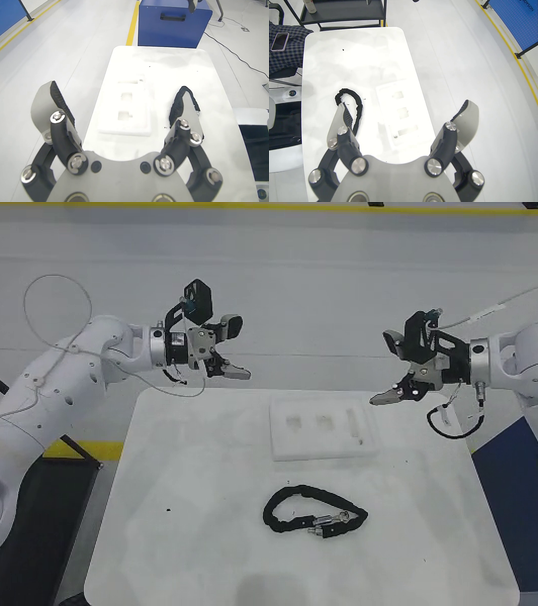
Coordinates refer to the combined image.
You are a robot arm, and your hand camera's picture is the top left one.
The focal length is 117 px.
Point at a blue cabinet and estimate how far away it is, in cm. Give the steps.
Pixel: (171, 28)
Edge pixels: (138, 15), (210, 19)
Size in the image = √((210 − 138)² + (19 − 15)²) = 72 px
True size ≈ 40.9 cm
Depth = focal length × true size / size in the image = 117 × 40.9 / 72 = 66.5 cm
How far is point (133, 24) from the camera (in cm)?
218.7
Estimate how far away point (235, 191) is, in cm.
30.4
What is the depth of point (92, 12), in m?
2.654
